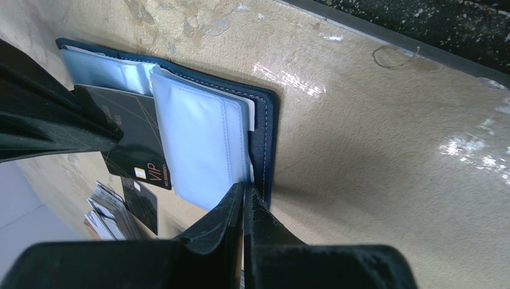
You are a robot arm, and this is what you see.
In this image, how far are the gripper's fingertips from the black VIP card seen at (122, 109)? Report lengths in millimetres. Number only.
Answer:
87
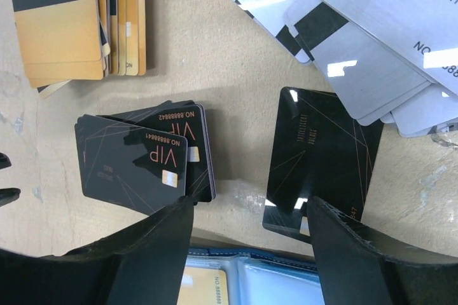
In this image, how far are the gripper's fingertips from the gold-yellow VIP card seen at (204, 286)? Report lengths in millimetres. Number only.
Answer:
72
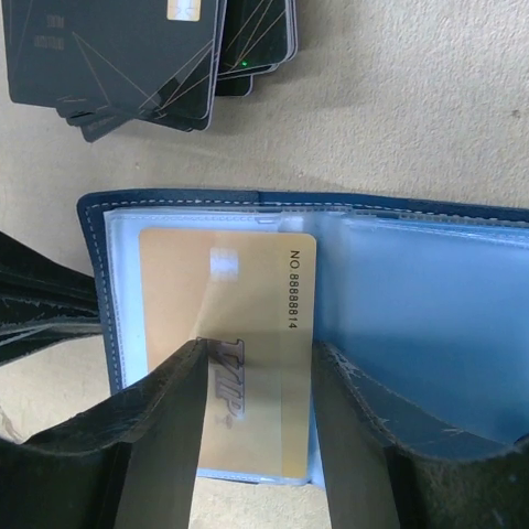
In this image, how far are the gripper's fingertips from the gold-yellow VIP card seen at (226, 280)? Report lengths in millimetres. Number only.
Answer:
25
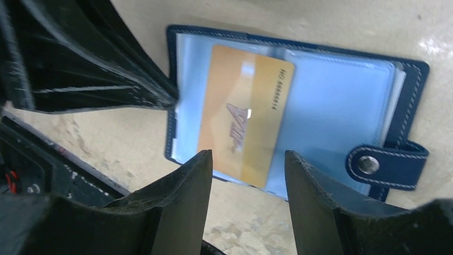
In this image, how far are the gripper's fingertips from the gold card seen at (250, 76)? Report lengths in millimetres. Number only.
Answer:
51
